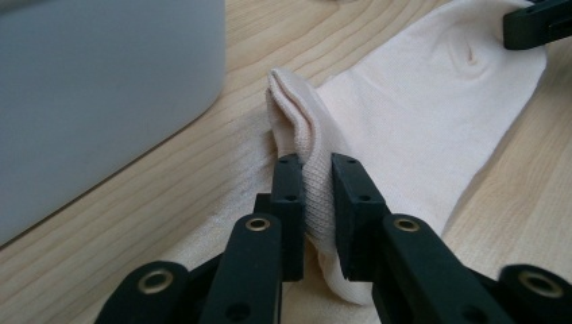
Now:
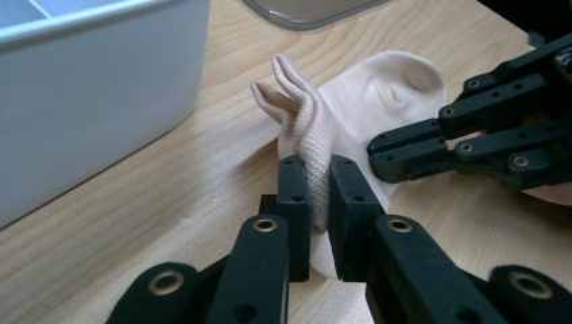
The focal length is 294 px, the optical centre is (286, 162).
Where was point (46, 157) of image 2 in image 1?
[55, 153]
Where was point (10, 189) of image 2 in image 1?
[23, 190]
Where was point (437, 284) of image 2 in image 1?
on the gripper
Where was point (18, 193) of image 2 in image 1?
[34, 194]
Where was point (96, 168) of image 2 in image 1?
[117, 163]
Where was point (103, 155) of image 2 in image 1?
[122, 150]
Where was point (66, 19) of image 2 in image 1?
out of view
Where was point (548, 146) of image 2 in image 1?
out of view
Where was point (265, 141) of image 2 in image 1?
hidden
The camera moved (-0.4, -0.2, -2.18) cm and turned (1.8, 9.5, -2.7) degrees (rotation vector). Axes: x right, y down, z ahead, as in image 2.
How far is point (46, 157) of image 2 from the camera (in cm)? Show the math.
Match in image 1: (55, 153)
Lens distortion: small
With the camera's turn undone = (55, 153) rotated by (-1.8, -9.5, 2.7) degrees = (-36, 148)
Parallax in x = -36 − 46 = -82 px
Pixels from centre = -36 − 286 = -322 px
Depth = (focal length × move right − pixels from centre × move ahead) ÷ parallax = (294 × (-0.4) − (-322) × (-2.18)) ÷ (-82) = (-117.6 − 701.96) ÷ (-82) = -819.56 ÷ (-82) = 10.0 cm
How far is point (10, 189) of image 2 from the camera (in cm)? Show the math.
Match in image 1: (23, 190)
Lens distortion: small
With the camera's turn undone = (23, 190) rotated by (-1.8, -9.5, 2.7) degrees = (-84, 190)
Parallax in x = -84 − 10 = -94 px
Pixels from centre = -84 − 286 = -370 px
Depth = (focal length × move right − pixels from centre × move ahead) ÷ parallax = (294 × (-0.4) − (-370) × (-2.18)) ÷ (-94) = (-117.6 − 806.6) ÷ (-94) = -924.2 ÷ (-94) = 9.8 cm
